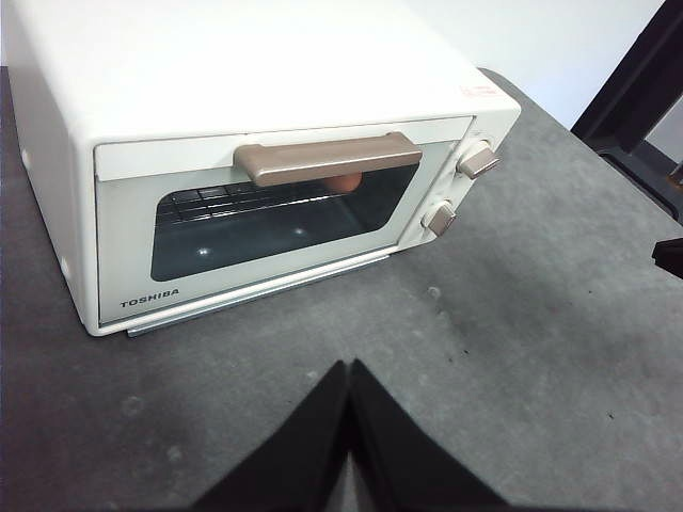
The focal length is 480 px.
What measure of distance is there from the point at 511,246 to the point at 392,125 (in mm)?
368

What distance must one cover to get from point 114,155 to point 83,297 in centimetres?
12.5

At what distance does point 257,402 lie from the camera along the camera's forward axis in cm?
38.6

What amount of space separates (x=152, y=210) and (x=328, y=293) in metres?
0.229

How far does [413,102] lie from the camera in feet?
1.192

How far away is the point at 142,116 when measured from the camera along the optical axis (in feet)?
0.818

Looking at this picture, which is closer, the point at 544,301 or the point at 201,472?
the point at 201,472

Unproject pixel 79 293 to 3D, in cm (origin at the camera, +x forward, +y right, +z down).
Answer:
(32.9, -18.2, 2.5)

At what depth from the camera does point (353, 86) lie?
1.147ft

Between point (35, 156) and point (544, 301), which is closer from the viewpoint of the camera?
point (35, 156)

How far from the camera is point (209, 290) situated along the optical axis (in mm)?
389

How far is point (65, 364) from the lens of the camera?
0.355m

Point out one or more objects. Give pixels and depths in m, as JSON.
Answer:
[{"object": "egg", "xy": [345, 184], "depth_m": 0.409}]

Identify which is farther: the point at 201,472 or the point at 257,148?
the point at 201,472

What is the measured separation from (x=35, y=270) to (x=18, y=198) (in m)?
0.086

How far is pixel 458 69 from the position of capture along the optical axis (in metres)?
0.436

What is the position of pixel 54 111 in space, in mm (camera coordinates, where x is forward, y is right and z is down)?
(254, -154, -76)

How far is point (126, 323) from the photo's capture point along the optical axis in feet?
1.176
